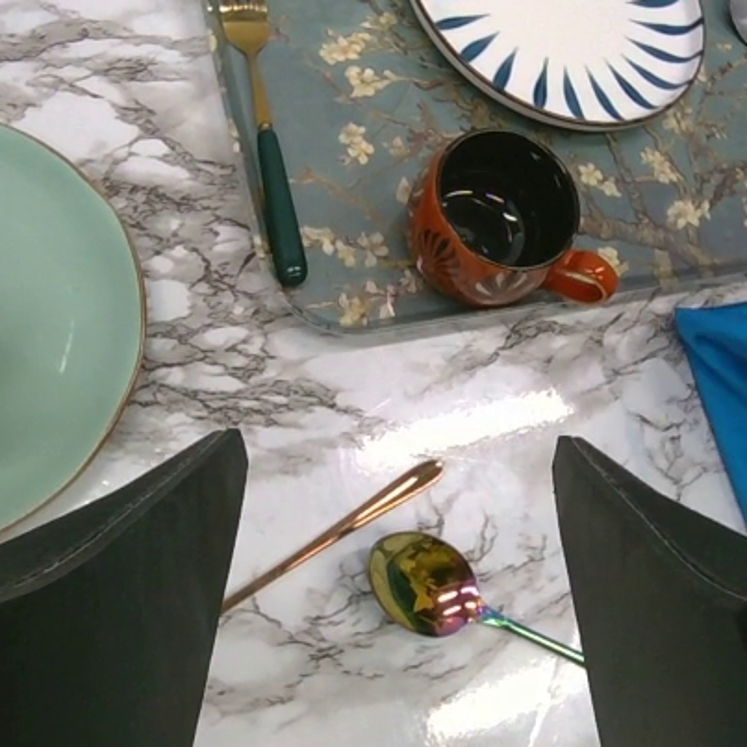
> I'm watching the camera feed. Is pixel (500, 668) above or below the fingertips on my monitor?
below
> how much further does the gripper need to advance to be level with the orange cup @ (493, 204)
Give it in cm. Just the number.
22.6
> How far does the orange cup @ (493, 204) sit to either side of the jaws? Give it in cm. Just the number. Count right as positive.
4.4
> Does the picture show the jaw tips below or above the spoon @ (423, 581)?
above
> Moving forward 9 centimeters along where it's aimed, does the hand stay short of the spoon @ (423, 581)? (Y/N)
N
